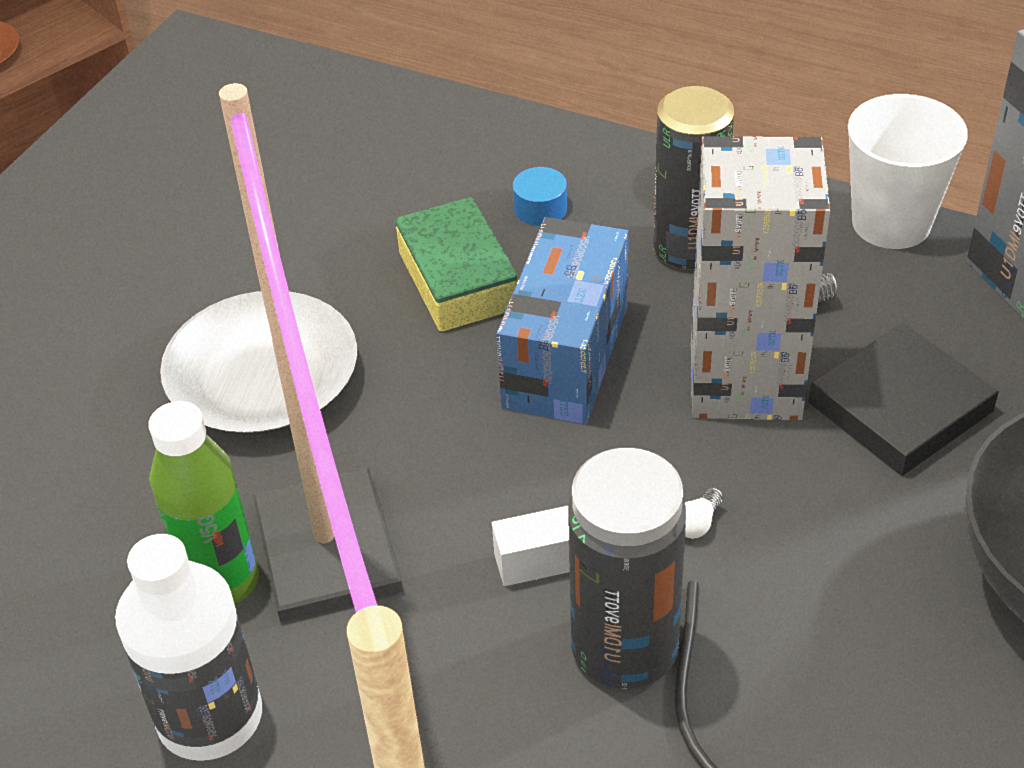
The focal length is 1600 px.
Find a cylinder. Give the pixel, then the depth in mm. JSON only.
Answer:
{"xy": [539, 195], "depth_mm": 1216}

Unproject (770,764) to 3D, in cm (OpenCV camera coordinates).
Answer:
(14.6, 21.5, 90.5)

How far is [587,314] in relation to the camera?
1.054 meters

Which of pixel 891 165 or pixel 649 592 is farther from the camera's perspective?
pixel 891 165

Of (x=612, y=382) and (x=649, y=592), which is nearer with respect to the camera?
(x=649, y=592)

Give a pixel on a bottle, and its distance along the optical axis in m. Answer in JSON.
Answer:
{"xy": [201, 497], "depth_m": 0.920}

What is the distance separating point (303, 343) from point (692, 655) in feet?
1.220

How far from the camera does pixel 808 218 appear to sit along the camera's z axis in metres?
0.951

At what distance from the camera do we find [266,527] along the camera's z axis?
101.8 centimetres

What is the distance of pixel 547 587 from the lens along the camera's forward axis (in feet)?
3.265

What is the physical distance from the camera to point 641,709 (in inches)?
36.71

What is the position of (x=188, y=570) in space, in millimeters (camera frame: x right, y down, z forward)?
(-170, 98, 839)

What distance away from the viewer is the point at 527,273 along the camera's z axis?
108.3 cm

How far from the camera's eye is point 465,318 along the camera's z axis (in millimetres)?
1151

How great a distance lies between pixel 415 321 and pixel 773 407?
10.59 inches

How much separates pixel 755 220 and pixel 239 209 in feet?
1.550

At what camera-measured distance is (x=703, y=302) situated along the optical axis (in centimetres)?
100.7

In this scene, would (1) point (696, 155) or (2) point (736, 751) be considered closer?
(2) point (736, 751)

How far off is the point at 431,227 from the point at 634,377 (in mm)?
194
